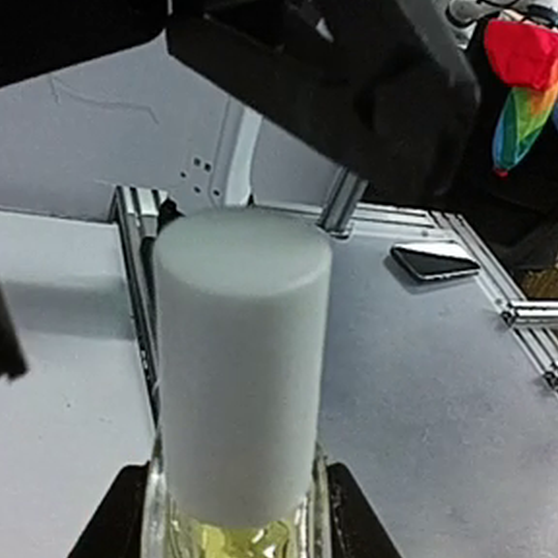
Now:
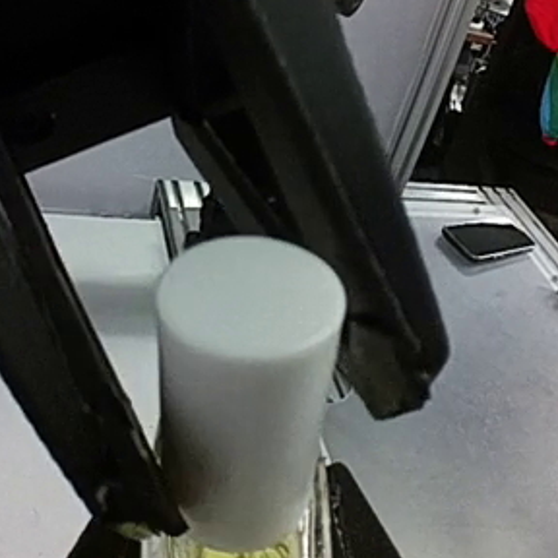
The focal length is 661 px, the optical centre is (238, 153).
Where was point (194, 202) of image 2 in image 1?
[151, 210]
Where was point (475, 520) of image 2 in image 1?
[413, 524]
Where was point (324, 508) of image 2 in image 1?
on the gripper
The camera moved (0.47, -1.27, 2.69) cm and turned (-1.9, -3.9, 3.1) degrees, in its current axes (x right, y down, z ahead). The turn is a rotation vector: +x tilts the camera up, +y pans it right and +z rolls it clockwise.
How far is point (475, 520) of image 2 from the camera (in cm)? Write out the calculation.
In image 1: (413, 524)
Lens distortion: too large to triangulate
Depth ≈ 49.7 cm
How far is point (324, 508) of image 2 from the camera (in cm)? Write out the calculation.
In image 1: it moves with the camera, so can't triangulate
Depth ≈ 7.5 cm
